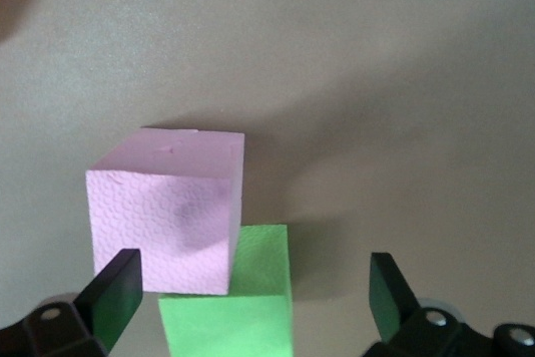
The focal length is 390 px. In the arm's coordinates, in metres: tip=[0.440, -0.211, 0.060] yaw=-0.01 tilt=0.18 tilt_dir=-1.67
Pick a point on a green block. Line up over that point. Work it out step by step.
Green block: at (227, 317)
Going straight down, the gripper lands at: (265, 200)
Error right in the picture ≈ -0.016 m
Error up in the picture ≈ -0.033 m
Picture right, in the arm's axes = (cos(yaw), sin(yaw)) = (cos(-0.01), sin(-0.01)) = (1.000, -0.010)
Picture up, in the arm's axes = (-sin(yaw), cos(yaw)) = (0.010, 1.000)
Move = error right × picture right + error up × picture up = -0.016 × (1.000, -0.010) + (-0.033) × (0.010, 1.000) = (-0.016, -0.033) m
New position = tip + move = (0.440, -0.211) + (-0.016, -0.033) = (0.424, -0.244) m
Distance to move = √((-0.016)² + (-0.033)²) = 0.037 m
Lined up to begin with (within 0.02 m)? 0.037 ≥ 0.02, so no
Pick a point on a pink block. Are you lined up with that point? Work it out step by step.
Pink block: at (167, 212)
Going straight down, the gripper lands at: (265, 200)
Error right in the picture ≈ -0.037 m
Error up in the picture ≈ 0.026 m (measured parallel to the ground, though from here the point appears below the landing spot)
Picture right, in the arm's axes = (cos(yaw), sin(yaw)) = (cos(-0.01), sin(-0.01)) = (1.000, -0.010)
Picture up, in the arm's axes = (-sin(yaw), cos(yaw)) = (0.010, 1.000)
Move = error right × picture right + error up × picture up = -0.037 × (1.000, -0.010) + 0.026 × (0.010, 1.000) = (-0.037, 0.026) m
New position = tip + move = (0.440, -0.211) + (-0.037, 0.026) = (0.403, -0.185) m
Distance to move = √((-0.037)² + 0.026²) = 0.045 m
Lined up (within 0.02 m)? 0.045 ≥ 0.02, so no
